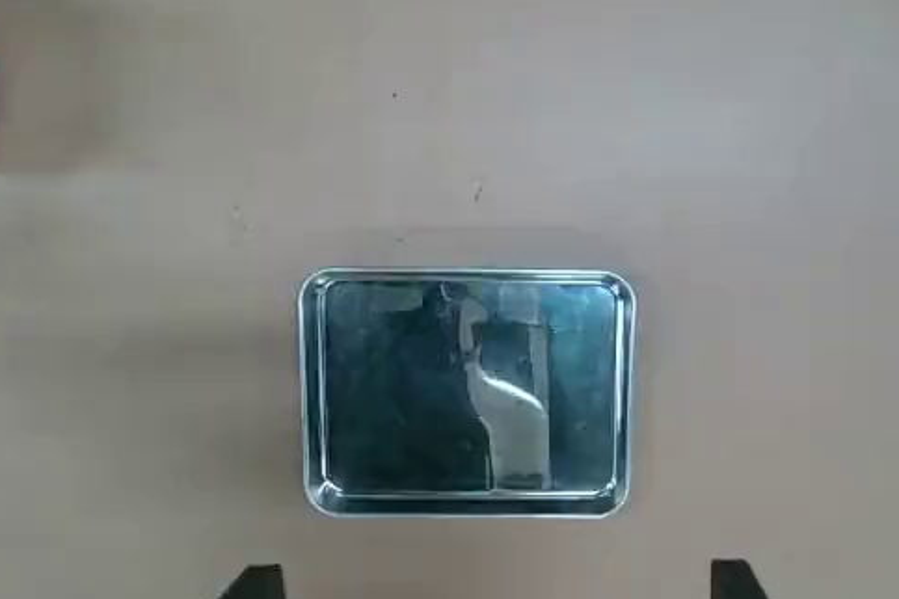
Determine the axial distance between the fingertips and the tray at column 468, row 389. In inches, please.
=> Roughly 16.9 in ahead of the tips.
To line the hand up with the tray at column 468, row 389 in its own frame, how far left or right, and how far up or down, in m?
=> The gripper should go 0.055 m to the left and 0.057 m down.
